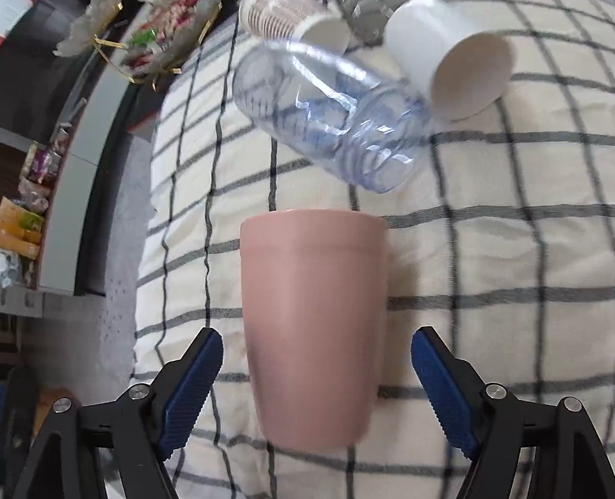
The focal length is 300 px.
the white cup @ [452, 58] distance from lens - 11 cm.
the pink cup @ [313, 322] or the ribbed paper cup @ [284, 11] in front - The pink cup.
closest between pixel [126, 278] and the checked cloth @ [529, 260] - The checked cloth @ [529, 260].
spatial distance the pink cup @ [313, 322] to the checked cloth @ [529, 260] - 12 cm.
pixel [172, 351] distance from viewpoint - 23 cm.
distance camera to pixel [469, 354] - 13 cm.
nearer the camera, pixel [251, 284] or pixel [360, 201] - Pixel [251, 284].
